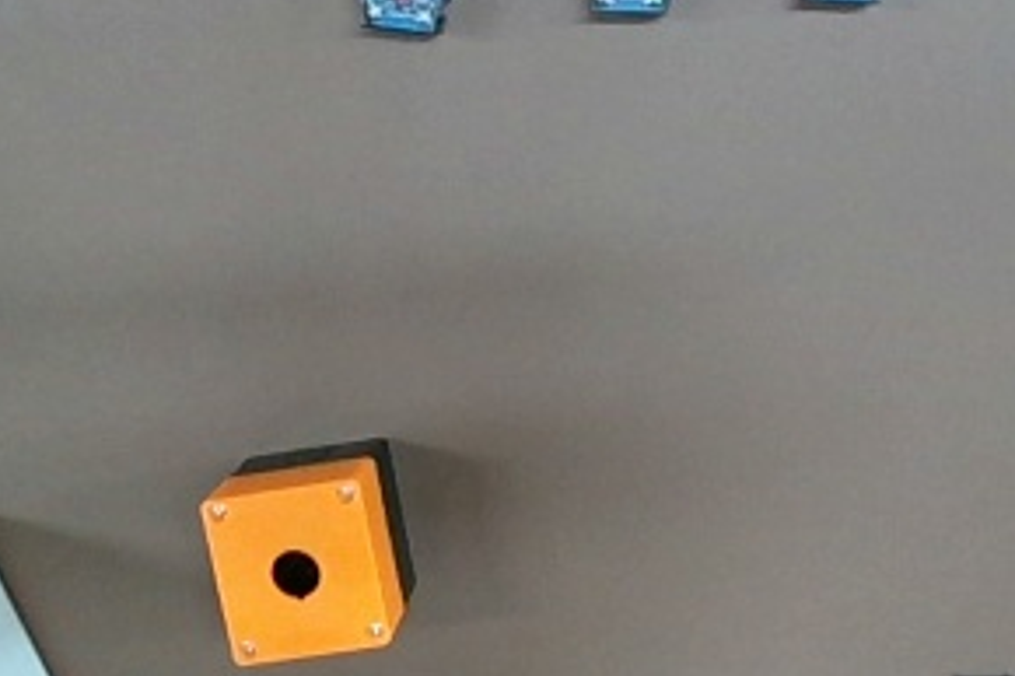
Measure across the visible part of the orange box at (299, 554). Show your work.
Actual span ≈ 8.4 cm
Edges: (215, 567), (405, 540)
Span in the image = sqrt((405 - 215)^2 + (567 - 540)^2) = 192 px
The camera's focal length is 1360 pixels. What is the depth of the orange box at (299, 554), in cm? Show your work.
Distance from the camera = focal length * actual span / span in the image = 1360 * 8.4 / 192 = 59.5 cm
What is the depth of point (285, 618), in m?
0.60
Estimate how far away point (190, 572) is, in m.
0.66
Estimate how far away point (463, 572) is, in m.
0.66
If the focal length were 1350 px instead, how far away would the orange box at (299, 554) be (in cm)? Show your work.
Distance from the camera = focal length * actual span / span in the image = 1350 * 8.4 / 192 = 59.1 cm
